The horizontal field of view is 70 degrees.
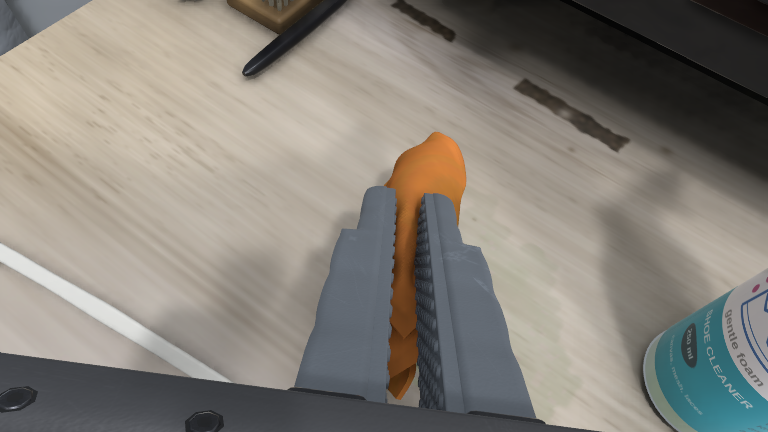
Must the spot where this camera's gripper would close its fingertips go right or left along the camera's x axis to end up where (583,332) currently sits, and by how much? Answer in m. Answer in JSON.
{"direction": "right", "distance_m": 0.088}

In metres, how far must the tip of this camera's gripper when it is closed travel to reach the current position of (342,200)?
0.088

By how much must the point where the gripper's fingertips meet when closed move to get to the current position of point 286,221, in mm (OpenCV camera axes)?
(-58, 2, 73)

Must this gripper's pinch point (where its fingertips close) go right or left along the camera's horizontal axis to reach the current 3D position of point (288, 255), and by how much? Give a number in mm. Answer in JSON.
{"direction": "left", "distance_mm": 56}

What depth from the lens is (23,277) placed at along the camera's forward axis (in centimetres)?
25.5

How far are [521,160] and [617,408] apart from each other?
0.139 meters

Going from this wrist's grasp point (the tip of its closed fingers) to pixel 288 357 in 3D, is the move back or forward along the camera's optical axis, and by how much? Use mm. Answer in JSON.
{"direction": "forward", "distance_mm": 38}

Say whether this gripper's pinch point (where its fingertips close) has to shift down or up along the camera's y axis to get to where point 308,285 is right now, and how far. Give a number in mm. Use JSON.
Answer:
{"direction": "down", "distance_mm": 32}

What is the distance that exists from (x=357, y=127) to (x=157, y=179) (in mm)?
112

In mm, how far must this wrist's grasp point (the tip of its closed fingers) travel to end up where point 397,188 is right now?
14

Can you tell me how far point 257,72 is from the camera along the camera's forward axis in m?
0.326

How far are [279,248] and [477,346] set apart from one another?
176 mm

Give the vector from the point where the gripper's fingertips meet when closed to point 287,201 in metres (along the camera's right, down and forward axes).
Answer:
(-0.059, -0.009, 0.079)

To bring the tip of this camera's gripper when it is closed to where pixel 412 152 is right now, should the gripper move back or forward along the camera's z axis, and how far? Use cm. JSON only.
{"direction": "forward", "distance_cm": 2.6}

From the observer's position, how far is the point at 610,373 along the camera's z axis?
0.835 ft

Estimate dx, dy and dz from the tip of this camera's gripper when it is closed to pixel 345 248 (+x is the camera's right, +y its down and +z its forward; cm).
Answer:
(-1.9, 0.7, -6.1)

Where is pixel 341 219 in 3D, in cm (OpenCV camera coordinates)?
(-2.2, 0.2, 28.4)

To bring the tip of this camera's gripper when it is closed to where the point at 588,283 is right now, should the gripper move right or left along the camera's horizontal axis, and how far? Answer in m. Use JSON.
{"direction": "right", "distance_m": 0.096}

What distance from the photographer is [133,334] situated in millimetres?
244

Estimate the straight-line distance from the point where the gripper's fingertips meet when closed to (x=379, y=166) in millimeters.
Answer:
100
